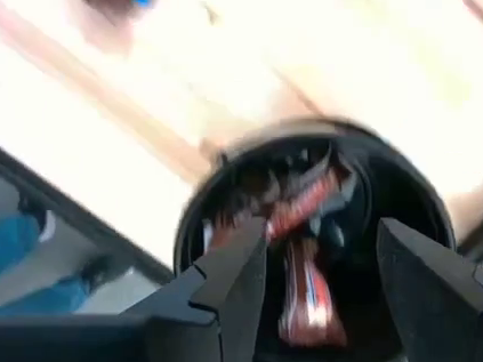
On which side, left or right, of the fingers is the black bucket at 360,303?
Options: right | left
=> right
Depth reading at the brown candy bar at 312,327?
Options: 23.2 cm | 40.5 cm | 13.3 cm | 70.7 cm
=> 23.2 cm
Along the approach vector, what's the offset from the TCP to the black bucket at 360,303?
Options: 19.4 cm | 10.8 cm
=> 10.8 cm
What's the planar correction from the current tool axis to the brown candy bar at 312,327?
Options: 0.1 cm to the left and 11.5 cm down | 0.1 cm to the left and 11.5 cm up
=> 0.1 cm to the left and 11.5 cm down
